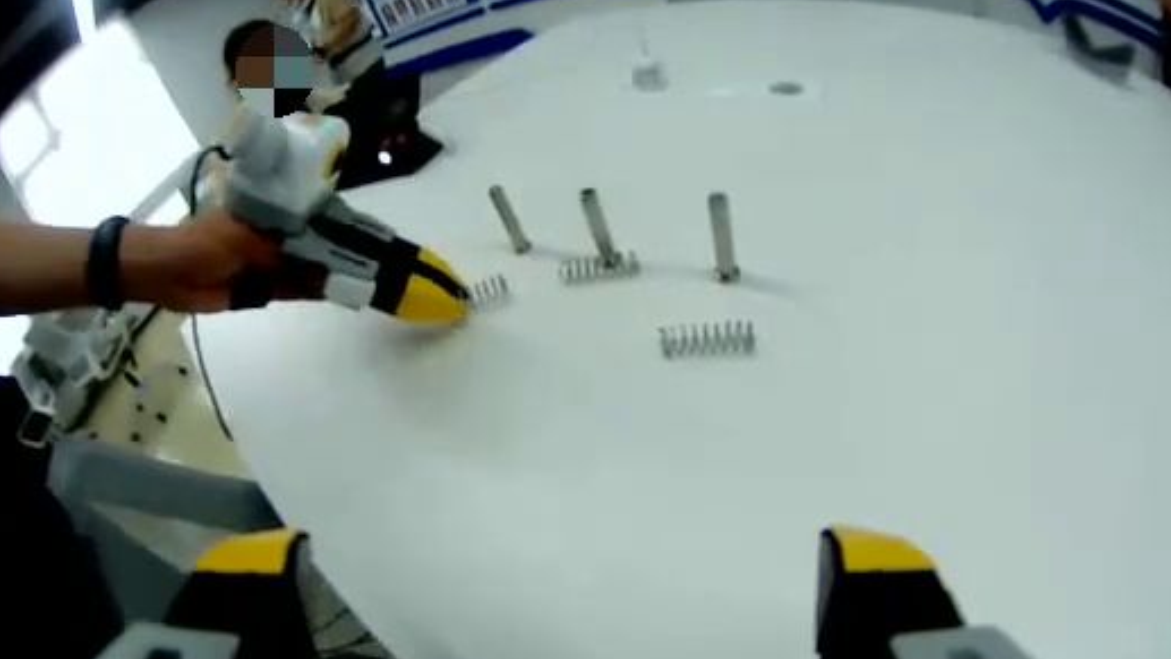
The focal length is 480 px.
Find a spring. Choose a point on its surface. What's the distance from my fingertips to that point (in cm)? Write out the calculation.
Where the fingertips would meet: pixel (581, 531), depth ~ 12.5 cm
Spring: pixel (691, 340), depth ~ 24.9 cm
Ahead = object depth - fingertip depth = 24.9 - 12.5 = 12.4 cm
Right of the fingertips ~ 6.3 cm
Down from the fingertips ~ -4.8 cm
Total distance = sqrt(ahead**2 + right**2 + down**2) = sqrt(12.4**2 + 6.3**2 + (-4.8)**2) = 14.7 cm
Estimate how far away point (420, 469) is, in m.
0.253
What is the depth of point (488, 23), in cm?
258.6
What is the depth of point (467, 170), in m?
0.530
